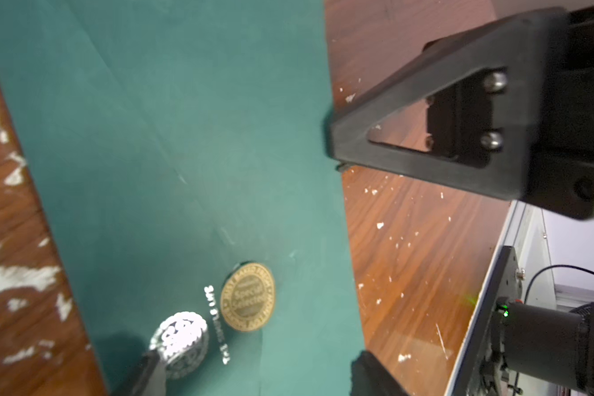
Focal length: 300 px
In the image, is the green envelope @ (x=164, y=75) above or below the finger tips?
above
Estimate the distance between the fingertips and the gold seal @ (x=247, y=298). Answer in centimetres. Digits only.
2.4
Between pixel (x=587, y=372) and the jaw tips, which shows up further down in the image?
pixel (x=587, y=372)
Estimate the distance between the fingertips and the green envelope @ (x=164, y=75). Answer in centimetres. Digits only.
9.1
